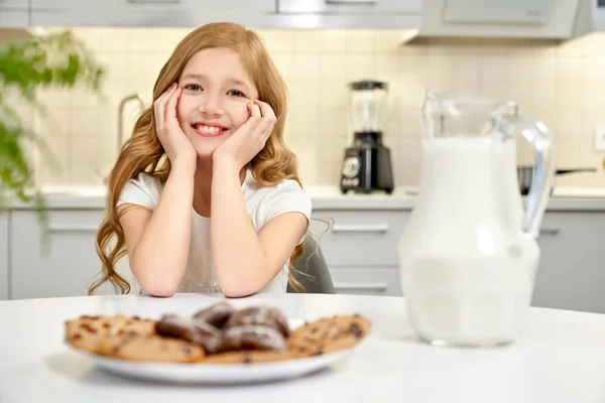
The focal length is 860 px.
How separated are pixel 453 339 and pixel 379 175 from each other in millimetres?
2274

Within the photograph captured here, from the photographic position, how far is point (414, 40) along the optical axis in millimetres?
3443

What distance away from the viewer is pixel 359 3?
304 cm

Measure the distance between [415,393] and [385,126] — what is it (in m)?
2.77

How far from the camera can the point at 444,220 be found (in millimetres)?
841

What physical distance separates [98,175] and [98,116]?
0.23m

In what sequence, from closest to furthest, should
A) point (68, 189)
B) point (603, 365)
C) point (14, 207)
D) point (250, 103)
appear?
point (603, 365) → point (250, 103) → point (14, 207) → point (68, 189)

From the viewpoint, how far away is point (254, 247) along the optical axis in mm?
1380

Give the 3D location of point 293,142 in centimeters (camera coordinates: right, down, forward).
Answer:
(-3, -24, 344)

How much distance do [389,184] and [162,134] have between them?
1654 mm

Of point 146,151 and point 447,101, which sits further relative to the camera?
point 146,151

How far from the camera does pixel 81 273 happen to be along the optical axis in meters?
2.86

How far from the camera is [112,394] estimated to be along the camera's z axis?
2.18ft

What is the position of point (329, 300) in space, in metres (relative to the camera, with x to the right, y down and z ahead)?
(0.04, 0.14, 1.19)

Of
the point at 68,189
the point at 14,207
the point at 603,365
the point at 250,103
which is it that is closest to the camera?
the point at 603,365

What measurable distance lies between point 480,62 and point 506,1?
0.39 m

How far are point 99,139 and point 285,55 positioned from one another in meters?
0.81

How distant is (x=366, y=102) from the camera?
3275mm

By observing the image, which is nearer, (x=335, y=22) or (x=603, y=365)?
(x=603, y=365)

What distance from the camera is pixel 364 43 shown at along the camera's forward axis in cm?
344

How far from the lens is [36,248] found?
2875 millimetres

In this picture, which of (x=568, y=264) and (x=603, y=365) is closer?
(x=603, y=365)

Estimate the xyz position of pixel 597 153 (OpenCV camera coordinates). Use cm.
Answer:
(119, -19, 347)
